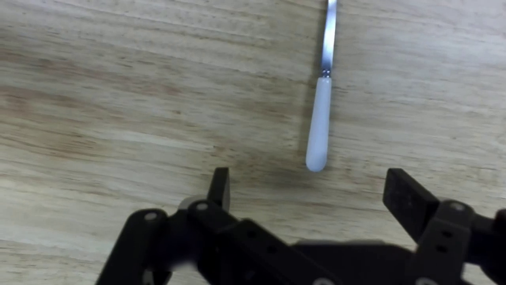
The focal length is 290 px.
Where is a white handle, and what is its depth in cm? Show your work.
Pixel: (318, 131)
Edge pixels: (315, 171), (323, 77)
Apparent span = √((323 - 315)² + (171 - 77)²) = 94 px
Actual span ≈ 6.0 cm
Depth = focal length · actual span / apparent span = 290 · 6.0 / 94 = 18.5 cm
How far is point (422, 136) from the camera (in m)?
0.19
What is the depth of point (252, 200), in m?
0.20
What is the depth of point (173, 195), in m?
0.20
